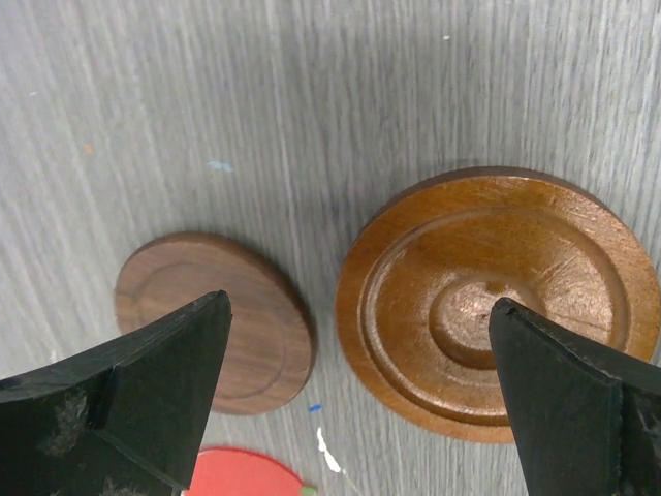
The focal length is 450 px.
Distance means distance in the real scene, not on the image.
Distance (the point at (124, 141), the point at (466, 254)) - 0.130 m
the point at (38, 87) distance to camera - 0.170 m
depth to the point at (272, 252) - 0.174 m
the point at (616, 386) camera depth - 0.072 m
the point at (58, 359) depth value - 0.233 m
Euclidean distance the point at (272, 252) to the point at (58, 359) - 0.140 m
